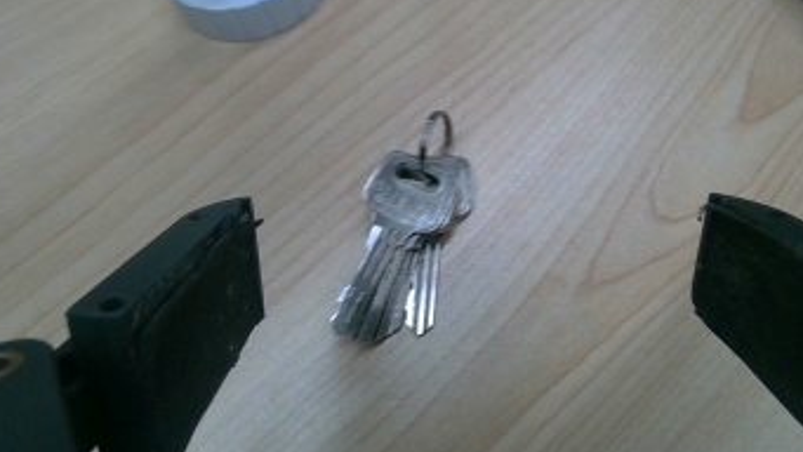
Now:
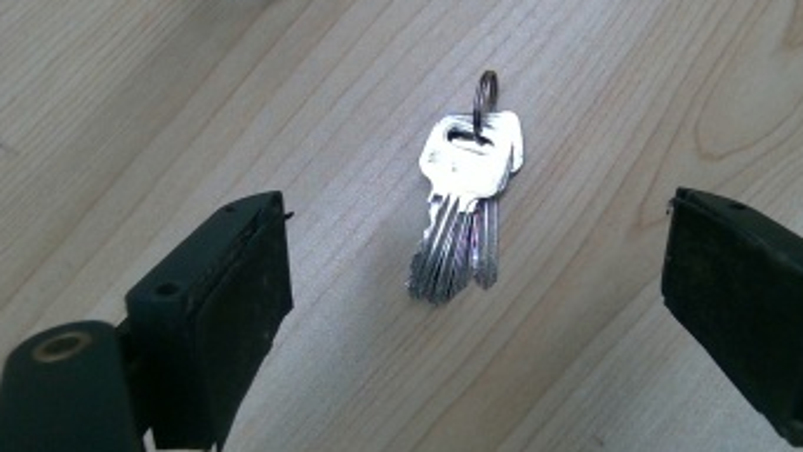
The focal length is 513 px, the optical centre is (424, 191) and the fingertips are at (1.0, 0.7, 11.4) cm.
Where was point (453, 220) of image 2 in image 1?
[390, 256]
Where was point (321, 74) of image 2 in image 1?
[287, 112]
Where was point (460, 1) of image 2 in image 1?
[428, 58]
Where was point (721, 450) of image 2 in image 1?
out of view
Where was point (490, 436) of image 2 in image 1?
out of view
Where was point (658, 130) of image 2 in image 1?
[612, 189]
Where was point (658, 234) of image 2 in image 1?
[611, 292]
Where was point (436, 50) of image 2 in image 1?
[400, 99]
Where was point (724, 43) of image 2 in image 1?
[679, 114]
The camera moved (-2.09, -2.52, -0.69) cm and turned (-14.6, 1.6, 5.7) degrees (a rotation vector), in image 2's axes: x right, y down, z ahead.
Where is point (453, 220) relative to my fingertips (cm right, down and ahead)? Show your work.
In image 1: (390, 256)
Lens distortion: small
Without the rotation = (390, 256) rotated by (14.6, -1.6, -5.7) degrees = (376, 129)
Shift in y = 129 − 220 = -91 px
Pixels from centre = 129 − 191 = -62 px
Depth = (focal length × move down − pixels from centre × move ahead) / shift = (513 × (-2.52) − (-62) × (-0.69)) / (-91) = (-1292.76 − 42.78) / (-91) = -1335.54 / (-91) = 14.7 cm
Right of the camera = (x − centre x) × depth / focal length = (453 − 424) × 14.7 / 513 = 0.8 cm
Down from the camera = (y − centre y) × depth / focal length = (220 − 191) × 14.7 / 513 = 0.8 cm
Offset = (right, down, depth) − fingertips = (0.8, 0.8, 14.7) − (1.0, 0.7, 11.4) = (-0.2, 0.1, 3.3) cm
Is that point where the fingertips would close? no
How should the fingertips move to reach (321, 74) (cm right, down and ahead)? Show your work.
In image 1: (287, 112)
Lens distortion: small
Without the rotation = (287, 112) rotated by (14.6, -1.6, -5.7) degrees = (246, -15)
Shift in y = -15 − 74 = -89 px
Pixels from centre = -15 − 191 = -206 px
Depth = (focal length × move down − pixels from centre × move ahead) / shift = (513 × (-2.52) − (-206) × (-0.69)) / (-89) = (-1292.76 − 142.14) / (-89) = -1434.9 / (-89) = 16.1 cm
Right of the camera = (x − centre x) × depth / focal length = (321 − 424) × 16.1 / 513 = -3.2 cm
Down from the camera = (y − centre y) × depth / focal length = (74 − 191) × 16.1 / 513 = -3.7 cm
Offset = (right, down, depth) − fingertips = (-3.2, -3.7, 16.1) − (1.0, 0.7, 11.4) = (-4.2, -4.4, 4.7) cm
Is that point where the fingertips would close? no
